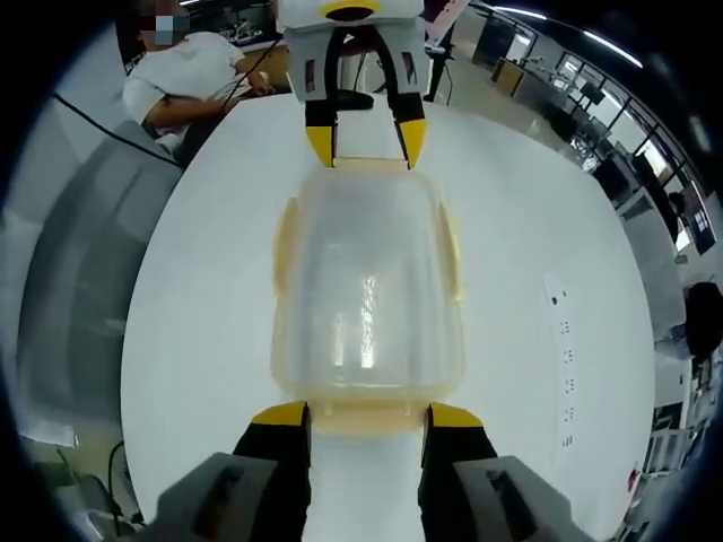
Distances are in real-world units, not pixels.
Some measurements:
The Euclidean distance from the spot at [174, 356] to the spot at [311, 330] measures 171 mm.
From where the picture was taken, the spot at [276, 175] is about 291 mm away.
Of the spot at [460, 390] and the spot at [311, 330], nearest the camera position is the spot at [311, 330].
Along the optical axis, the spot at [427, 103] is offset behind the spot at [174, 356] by 231 mm.
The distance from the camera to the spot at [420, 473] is 178 mm.
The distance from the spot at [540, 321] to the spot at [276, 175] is 411 mm.
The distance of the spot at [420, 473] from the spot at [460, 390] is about 96 mm.
